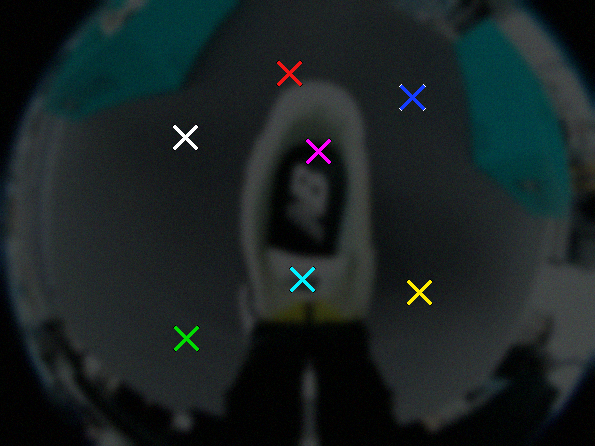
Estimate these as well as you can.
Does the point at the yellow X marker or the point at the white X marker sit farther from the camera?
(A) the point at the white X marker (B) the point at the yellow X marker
(B) the point at the yellow X marker
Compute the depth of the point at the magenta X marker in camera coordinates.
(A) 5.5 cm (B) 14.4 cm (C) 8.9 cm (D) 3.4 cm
(B) 14.4 cm
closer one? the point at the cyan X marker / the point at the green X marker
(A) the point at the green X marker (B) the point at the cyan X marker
(B) the point at the cyan X marker
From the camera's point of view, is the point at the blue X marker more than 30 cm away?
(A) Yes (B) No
(B) No
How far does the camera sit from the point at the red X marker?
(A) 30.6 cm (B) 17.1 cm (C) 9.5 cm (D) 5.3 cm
(B) 17.1 cm
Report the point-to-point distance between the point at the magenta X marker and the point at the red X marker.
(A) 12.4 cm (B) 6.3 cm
(A) 12.4 cm
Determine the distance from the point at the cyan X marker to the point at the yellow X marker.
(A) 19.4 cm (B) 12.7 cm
(A) 19.4 cm
